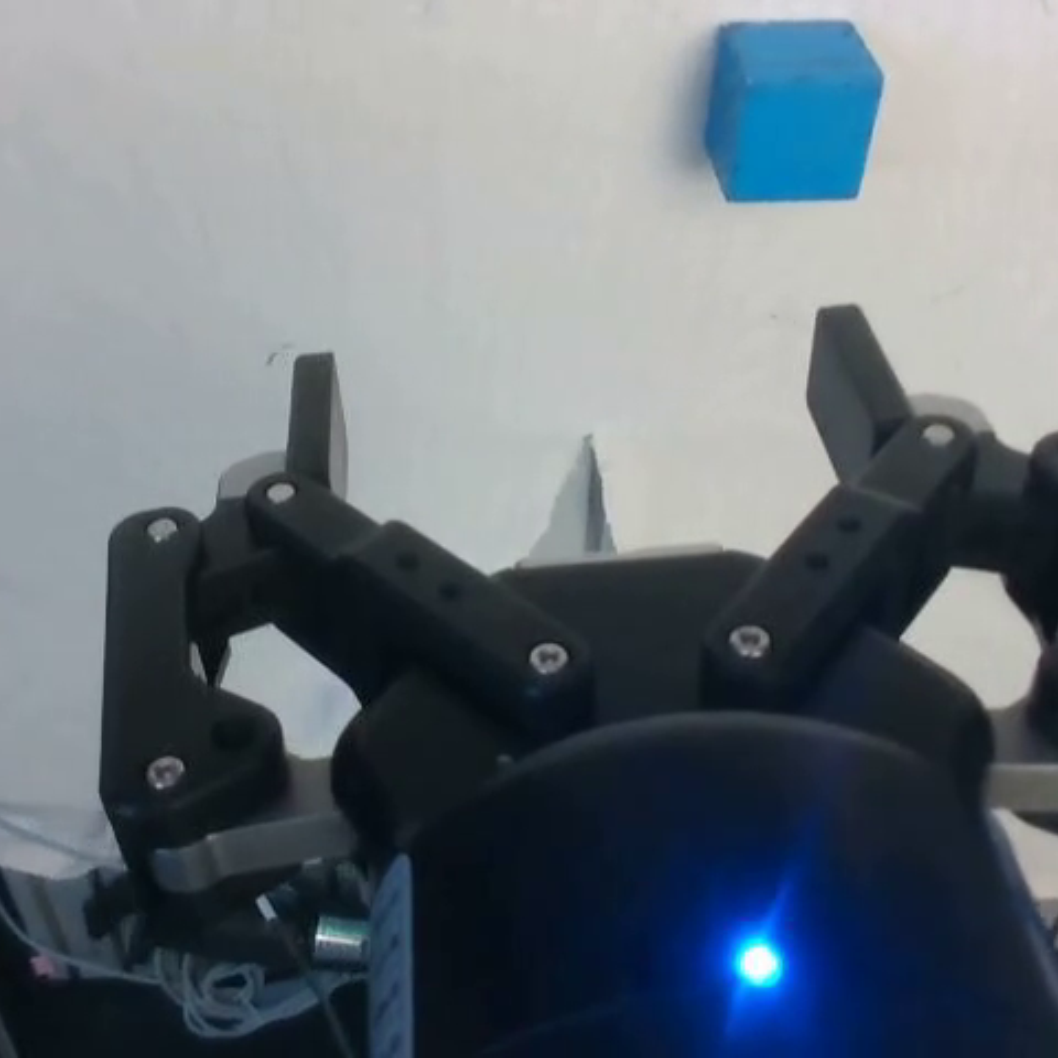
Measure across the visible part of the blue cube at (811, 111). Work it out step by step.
Actual span ≈ 6.8 cm
Edge pixels: (704, 111), (878, 111)
Apparent span = 878 − 704 = 174 px
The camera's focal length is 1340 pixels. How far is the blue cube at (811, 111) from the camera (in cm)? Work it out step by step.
Depth = focal length × actual span ÷ apparent span = 1340 × 6.8 ÷ 174 = 52.4 cm
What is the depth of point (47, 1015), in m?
1.058
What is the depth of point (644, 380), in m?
0.626
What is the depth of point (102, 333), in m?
0.605
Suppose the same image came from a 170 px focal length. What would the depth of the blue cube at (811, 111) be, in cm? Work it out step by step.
Depth = focal length × actual span ÷ apparent span = 170 × 6.8 ÷ 174 = 6.6 cm
